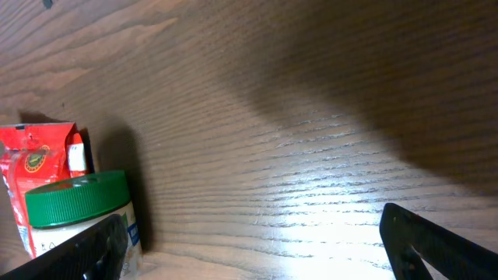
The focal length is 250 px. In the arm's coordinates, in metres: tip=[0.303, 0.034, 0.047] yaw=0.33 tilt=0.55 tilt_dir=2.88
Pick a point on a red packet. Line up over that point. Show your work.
Red packet: pixel (35, 156)
Where the gripper would land: (293, 186)
Error right in the picture ≈ -0.242 m
Error up in the picture ≈ -0.001 m
Picture right, in the arm's axes = (cos(yaw), sin(yaw)) = (cos(0.33), sin(0.33)) = (0.946, 0.324)
Picture up, in the arm's axes = (-sin(yaw), cos(yaw)) = (-0.324, 0.946)
Move = error right * picture right + error up * picture up = -0.242 * (0.946, 0.324) + (-0.001) * (-0.324, 0.946) = (-0.229, -0.079) m
Goal = tip + move = (0.303, 0.034) + (-0.229, -0.079) = (0.074, -0.045) m
Length of the move = sqrt((-0.229)^2 + (-0.079)^2) = 0.242 m
Already lined up (within 0.02 m)? 0.242 >= 0.02, so no
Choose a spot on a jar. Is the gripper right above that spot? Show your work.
Jar: pixel (78, 206)
Where the gripper would land: (293, 186)
Error right in the picture ≈ -0.134 m
Error up in the picture ≈ -0.021 m
Picture right, in the arm's axes = (cos(yaw), sin(yaw)) = (cos(0.33), sin(0.33)) = (0.946, 0.324)
Picture up, in the arm's axes = (-sin(yaw), cos(yaw)) = (-0.324, 0.946)
Move = error right * picture right + error up * picture up = -0.134 * (0.946, 0.324) + (-0.021) * (-0.324, 0.946) = (-0.120, -0.063) m
Goal = tip + move = (0.303, 0.034) + (-0.120, -0.063) = (0.183, -0.029) m
Length of the move = sqrt((-0.120)^2 + (-0.063)^2) = 0.136 m
Lined up (within 0.02 m)? 0.136 >= 0.02, so no
